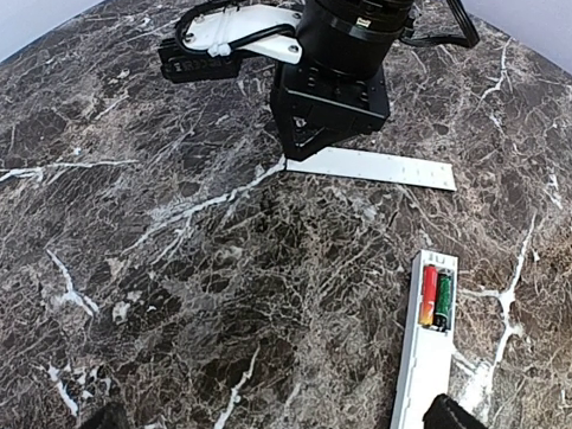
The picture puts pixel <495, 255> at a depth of 30.7 centimeters.
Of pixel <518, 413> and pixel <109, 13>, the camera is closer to pixel <518, 413>.
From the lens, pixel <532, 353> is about 26.3 centimeters away.
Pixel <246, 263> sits 28.8 centimeters from the camera.
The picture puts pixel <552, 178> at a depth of 35.9 centimeters.
